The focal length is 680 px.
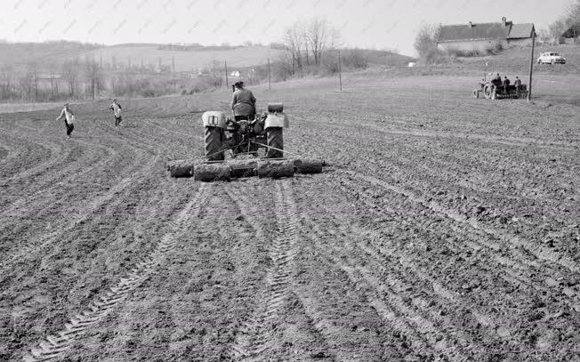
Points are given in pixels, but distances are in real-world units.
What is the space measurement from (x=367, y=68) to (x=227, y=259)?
68.8 meters

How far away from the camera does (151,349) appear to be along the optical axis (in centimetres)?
466

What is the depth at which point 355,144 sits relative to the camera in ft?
57.8

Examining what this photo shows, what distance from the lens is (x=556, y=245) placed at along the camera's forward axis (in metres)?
6.74

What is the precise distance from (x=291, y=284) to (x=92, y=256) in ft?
7.91

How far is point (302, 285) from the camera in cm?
592

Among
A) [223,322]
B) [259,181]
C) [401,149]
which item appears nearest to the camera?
[223,322]

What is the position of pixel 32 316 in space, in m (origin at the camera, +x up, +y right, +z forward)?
(-1.07, -2.05, 5.40)

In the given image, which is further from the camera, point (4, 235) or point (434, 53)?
point (434, 53)

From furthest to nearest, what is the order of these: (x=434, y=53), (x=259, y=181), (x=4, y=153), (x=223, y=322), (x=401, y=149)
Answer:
1. (x=434, y=53)
2. (x=4, y=153)
3. (x=401, y=149)
4. (x=259, y=181)
5. (x=223, y=322)

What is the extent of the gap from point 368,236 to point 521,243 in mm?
1639

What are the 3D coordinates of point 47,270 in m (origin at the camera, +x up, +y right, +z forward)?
(-0.88, -2.38, 6.66)

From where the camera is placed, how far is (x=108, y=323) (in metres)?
5.17

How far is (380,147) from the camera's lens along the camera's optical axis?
1669 centimetres

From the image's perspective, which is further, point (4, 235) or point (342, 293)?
point (4, 235)

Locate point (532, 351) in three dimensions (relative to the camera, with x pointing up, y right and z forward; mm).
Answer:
(-1101, 1563, 4383)

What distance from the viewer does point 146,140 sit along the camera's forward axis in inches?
865

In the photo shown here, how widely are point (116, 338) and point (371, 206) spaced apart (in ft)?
16.7

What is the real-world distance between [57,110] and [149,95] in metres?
32.0

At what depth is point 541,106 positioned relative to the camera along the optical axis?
27.3 metres

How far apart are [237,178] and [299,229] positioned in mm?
4214

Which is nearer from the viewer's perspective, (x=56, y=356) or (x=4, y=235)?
(x=56, y=356)

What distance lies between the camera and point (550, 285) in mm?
5605
